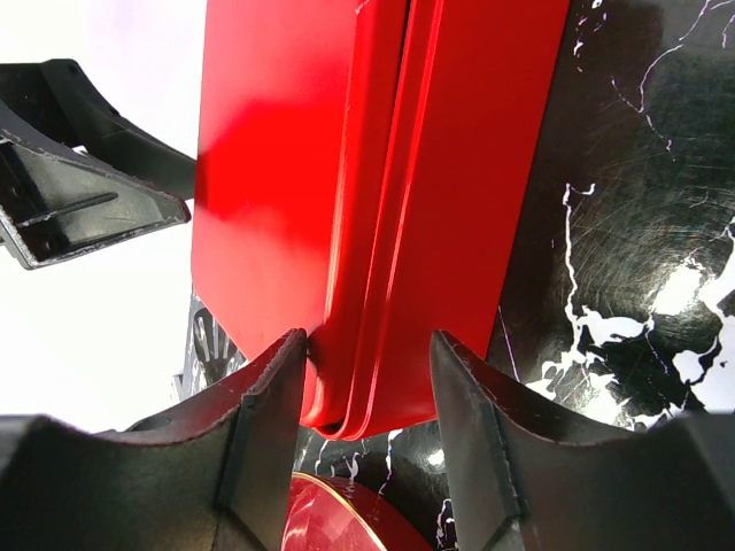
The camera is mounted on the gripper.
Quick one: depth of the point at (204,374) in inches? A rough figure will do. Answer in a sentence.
Seen from the camera, the point at (204,374) lies at a depth of 22 in.

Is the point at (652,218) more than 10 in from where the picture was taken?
no

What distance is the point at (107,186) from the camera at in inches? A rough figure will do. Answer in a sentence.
The camera is separated from the point at (107,186) by 9 in.

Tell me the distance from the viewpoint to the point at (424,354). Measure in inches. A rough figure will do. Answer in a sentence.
The camera depth at the point at (424,354) is 6 in.

